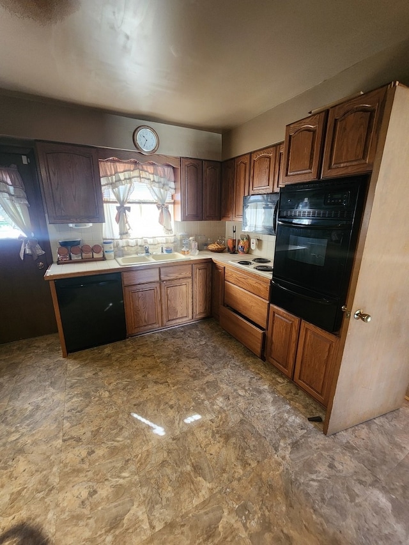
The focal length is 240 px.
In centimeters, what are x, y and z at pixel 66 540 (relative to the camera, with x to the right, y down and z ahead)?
(-64, 125, 109)

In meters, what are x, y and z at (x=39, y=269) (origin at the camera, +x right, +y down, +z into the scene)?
(-1.96, -0.03, 2.79)

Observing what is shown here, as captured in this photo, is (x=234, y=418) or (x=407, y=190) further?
(x=234, y=418)

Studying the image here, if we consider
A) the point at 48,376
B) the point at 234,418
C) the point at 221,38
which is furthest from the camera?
the point at 48,376

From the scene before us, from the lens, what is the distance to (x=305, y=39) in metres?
1.48

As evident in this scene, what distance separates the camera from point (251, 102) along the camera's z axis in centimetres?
236

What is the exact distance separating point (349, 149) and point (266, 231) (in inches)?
46.1

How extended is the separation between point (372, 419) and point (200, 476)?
53.7 inches

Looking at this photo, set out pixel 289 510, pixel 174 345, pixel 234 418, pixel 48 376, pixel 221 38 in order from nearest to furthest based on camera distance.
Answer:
pixel 289 510 < pixel 221 38 < pixel 234 418 < pixel 48 376 < pixel 174 345

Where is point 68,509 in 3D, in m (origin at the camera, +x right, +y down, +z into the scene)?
(-0.70, 1.22, 1.21)

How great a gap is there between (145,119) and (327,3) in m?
2.12

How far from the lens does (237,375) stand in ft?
7.35

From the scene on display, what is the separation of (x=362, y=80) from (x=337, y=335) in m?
1.84

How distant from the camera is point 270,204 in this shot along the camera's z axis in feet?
8.11

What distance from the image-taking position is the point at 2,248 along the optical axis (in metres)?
2.58

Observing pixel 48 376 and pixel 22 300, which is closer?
pixel 48 376

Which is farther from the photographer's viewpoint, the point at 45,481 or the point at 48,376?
the point at 48,376

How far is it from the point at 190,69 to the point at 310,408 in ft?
9.16

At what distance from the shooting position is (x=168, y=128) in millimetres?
2969

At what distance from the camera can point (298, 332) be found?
197 cm

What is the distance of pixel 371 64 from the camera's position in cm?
163

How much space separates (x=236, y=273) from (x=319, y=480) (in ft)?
5.95

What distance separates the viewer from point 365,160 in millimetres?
1365
